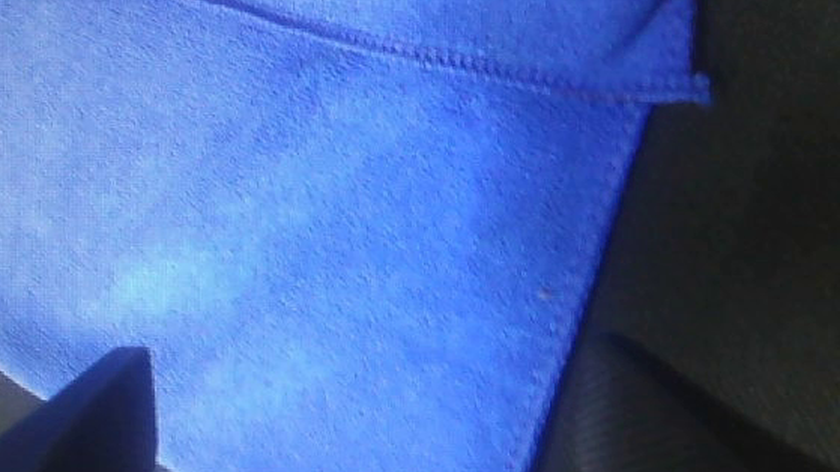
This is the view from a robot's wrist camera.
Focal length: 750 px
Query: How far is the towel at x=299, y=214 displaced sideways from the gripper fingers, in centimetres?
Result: 1.5 centimetres to the left
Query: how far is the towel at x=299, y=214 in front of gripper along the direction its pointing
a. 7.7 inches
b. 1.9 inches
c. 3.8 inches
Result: c
